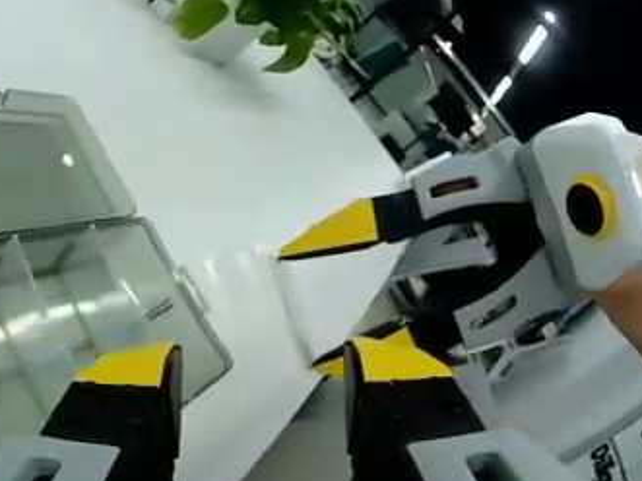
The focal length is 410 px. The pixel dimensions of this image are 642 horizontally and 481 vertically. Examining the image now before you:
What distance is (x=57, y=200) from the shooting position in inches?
8.36

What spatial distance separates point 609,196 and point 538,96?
5768 mm

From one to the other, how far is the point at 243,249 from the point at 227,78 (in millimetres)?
387

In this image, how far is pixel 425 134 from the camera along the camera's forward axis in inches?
197.52

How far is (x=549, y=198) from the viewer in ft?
0.536

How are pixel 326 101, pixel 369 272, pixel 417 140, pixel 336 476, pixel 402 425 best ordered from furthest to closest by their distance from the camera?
pixel 417 140 > pixel 326 101 > pixel 369 272 > pixel 336 476 > pixel 402 425

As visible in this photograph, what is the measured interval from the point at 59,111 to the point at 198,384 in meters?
0.217

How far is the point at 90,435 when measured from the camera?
0.064 metres

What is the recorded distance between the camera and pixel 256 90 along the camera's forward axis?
75.3 cm

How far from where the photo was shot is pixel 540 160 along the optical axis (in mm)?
161

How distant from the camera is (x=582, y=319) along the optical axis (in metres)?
2.326

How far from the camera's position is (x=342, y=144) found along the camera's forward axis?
1084 mm

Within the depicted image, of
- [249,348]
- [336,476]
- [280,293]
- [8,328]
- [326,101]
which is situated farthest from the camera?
[326,101]

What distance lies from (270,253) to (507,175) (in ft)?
1.021

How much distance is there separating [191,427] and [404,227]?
0.613 ft

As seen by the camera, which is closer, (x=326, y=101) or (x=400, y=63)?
(x=326, y=101)

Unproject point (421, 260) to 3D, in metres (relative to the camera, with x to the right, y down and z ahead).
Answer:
(0.363, 0.081, 1.446)

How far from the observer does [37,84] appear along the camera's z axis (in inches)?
10.46

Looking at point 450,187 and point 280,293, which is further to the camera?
point 280,293

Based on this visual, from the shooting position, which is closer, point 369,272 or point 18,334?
point 18,334

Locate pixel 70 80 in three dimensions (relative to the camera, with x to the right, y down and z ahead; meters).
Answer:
(-0.232, -0.143, 0.306)

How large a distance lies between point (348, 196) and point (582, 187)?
0.698 metres

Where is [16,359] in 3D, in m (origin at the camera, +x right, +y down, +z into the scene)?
(-0.153, 0.072, 0.164)
